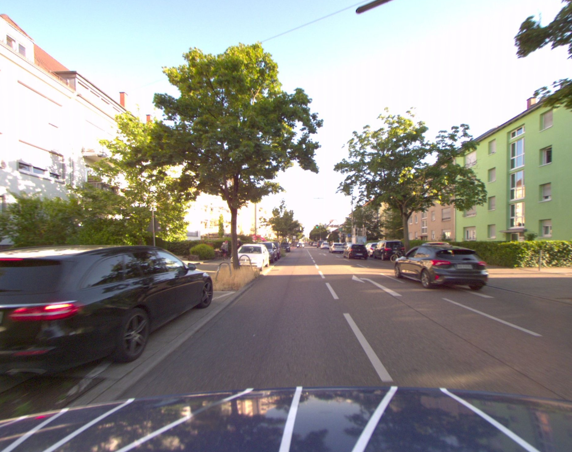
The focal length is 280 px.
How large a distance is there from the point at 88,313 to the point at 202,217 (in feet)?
128

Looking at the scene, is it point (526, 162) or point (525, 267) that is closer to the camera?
point (525, 267)

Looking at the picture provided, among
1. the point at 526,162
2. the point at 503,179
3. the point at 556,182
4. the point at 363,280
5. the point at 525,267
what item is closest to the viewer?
the point at 363,280

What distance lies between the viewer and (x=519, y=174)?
24.6m

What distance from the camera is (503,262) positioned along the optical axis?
49.1ft

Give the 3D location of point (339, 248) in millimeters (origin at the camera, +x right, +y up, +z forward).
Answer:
(7295, -3038, 36985)

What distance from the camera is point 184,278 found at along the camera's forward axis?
5376 mm

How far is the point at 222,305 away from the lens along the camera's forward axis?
741cm

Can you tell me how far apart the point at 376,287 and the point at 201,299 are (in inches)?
227

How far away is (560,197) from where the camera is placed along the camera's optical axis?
1919 centimetres

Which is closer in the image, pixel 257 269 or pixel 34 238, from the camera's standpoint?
pixel 34 238

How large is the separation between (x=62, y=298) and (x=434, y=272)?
877 centimetres

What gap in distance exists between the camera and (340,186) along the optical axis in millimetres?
23288

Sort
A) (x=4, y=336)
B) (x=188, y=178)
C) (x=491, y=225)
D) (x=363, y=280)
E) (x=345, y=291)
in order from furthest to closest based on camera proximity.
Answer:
(x=491, y=225) > (x=188, y=178) > (x=363, y=280) > (x=345, y=291) > (x=4, y=336)

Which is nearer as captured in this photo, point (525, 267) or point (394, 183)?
point (525, 267)

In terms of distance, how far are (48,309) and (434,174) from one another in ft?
70.9

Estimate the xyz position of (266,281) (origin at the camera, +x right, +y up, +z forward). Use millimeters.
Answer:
(-831, -2458, 12195)

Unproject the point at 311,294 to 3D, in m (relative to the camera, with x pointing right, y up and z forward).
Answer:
(0.81, -2.15, 8.57)

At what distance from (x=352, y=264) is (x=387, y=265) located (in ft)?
8.72

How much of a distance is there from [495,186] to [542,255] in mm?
14860

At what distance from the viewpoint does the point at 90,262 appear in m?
3.54

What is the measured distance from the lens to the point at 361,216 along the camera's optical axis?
57.2 metres

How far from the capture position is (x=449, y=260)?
7.69 m
